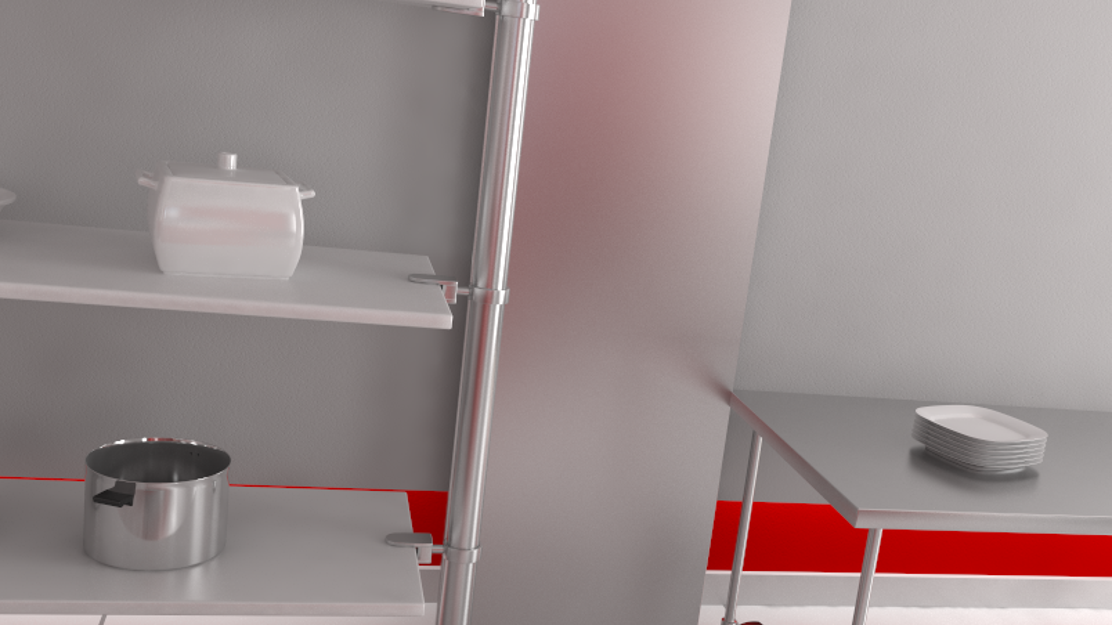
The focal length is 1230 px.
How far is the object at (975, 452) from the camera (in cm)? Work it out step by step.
Opposite edges: (921, 444), (1045, 447)
Actual span ≈ 24.9 cm
Apparent span = sqrt((1045 - 921)^2 + (447 - 444)^2) = 124 px
Distance from the camera = focal length * actual span / apparent span = 1230 * 24.9 / 124 = 247.0 cm
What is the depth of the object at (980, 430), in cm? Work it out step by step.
Opposite edges: (914, 419), (1045, 432)
Actual span ≈ 26.1 cm
Apparent span = sqrt((1045 - 914)^2 + (432 - 419)^2) = 132 px
Distance from the camera = focal length * actual span / apparent span = 1230 * 26.1 / 132 = 243.2 cm
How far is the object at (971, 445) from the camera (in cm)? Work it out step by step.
Opposite edges: (912, 435), (1044, 450)
Actual span ≈ 26.6 cm
Apparent span = sqrt((1044 - 912)^2 + (450 - 435)^2) = 133 px
Distance from the camera = focal length * actual span / apparent span = 1230 * 26.6 / 133 = 246.0 cm
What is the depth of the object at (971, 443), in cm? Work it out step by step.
Opposite edges: (914, 438), (1045, 439)
Actual span ≈ 26.3 cm
Apparent span = sqrt((1045 - 914)^2 + (439 - 438)^2) = 131 px
Distance from the camera = focal length * actual span / apparent span = 1230 * 26.3 / 131 = 246.9 cm
